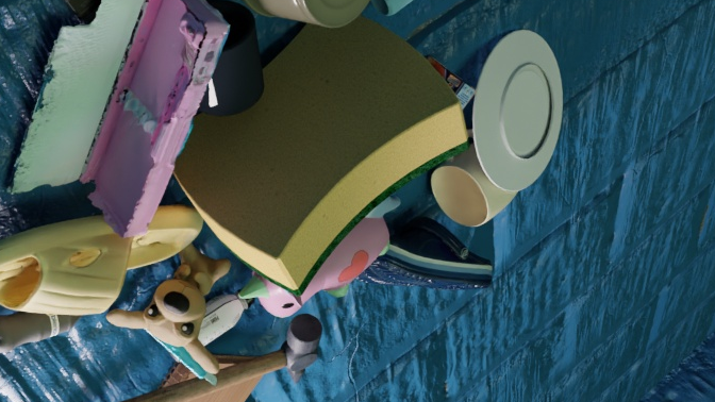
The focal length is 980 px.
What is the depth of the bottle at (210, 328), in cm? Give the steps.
Opposite edges: (174, 359), (240, 296)
Real size ≈ 10.7 cm
Size in the image = √((240 - 174)² + (359 - 296)²) = 91 px
Distance = focal length · real size / size in the image = 980 · 10.7 / 91 = 115.2 cm
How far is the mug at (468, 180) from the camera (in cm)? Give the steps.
Opposite edges: (445, 162), (494, 217)
Real size ≈ 9.7 cm
Size in the image = √((494 - 445)² + (217 - 162)²) = 74 px
Distance = focal length · real size / size in the image = 980 · 9.7 / 74 = 128.5 cm
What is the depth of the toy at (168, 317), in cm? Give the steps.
Opposite edges: (106, 314), (219, 371)
Real size ≈ 13.5 cm
Size in the image = √((219 - 106)² + (371 - 314)²) = 127 px
Distance = focal length · real size / size in the image = 980 · 13.5 / 127 = 104.2 cm
